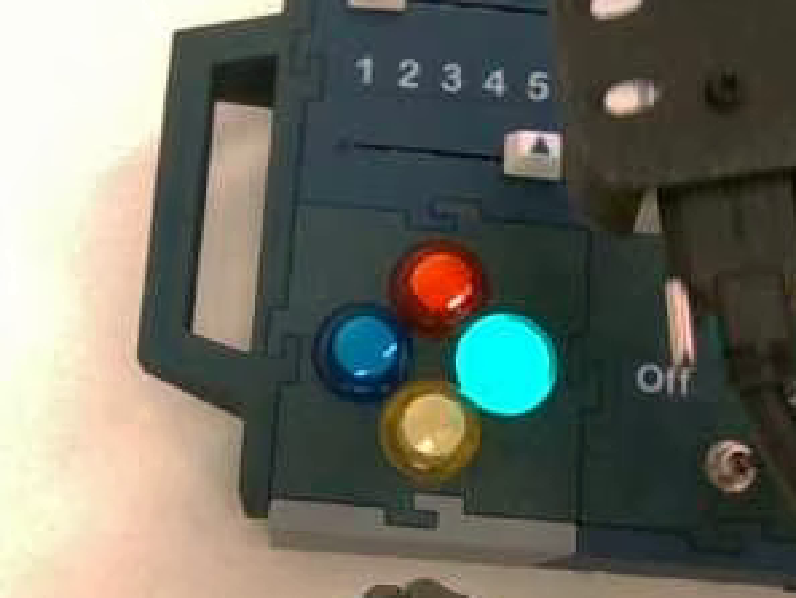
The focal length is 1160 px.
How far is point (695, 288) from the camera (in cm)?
18.4
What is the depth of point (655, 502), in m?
0.378
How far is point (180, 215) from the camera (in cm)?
38.7
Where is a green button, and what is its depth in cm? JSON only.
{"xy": [507, 363], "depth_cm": 37.9}
